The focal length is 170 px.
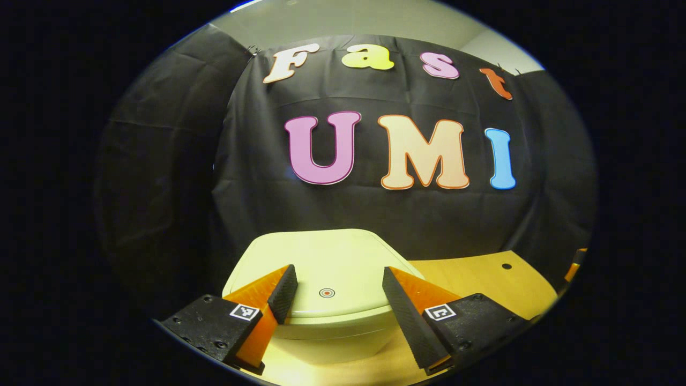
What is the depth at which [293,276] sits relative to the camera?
0.445ft

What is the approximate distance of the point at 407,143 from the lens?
0.54 metres

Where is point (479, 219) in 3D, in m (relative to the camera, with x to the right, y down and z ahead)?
(0.547, 0.106, 0.514)

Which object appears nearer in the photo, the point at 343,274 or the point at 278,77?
the point at 343,274

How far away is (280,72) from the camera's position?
56.4 cm

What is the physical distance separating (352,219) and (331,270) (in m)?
0.45

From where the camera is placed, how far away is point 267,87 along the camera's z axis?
588 millimetres

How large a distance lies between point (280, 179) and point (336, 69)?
23.12 inches

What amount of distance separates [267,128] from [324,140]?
0.882 feet

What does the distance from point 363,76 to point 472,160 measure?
56.4 centimetres

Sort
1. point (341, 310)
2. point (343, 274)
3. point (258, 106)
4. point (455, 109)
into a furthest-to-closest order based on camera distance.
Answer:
point (258, 106) → point (455, 109) → point (343, 274) → point (341, 310)

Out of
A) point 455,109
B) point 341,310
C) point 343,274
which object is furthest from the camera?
point 455,109

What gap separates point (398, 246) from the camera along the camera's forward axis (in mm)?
610

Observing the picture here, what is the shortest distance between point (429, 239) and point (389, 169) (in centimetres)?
34.4

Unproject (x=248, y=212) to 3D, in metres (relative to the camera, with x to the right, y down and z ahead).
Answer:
(-0.428, 0.082, 0.694)

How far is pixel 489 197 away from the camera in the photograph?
1.620ft

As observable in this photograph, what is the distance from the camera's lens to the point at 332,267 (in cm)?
18.2

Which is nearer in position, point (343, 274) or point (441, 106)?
point (343, 274)

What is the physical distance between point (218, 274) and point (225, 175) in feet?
1.80

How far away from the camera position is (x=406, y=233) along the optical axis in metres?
0.59

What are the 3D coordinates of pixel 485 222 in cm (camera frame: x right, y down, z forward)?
(57.7, 11.9, 50.3)

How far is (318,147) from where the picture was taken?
60.2cm
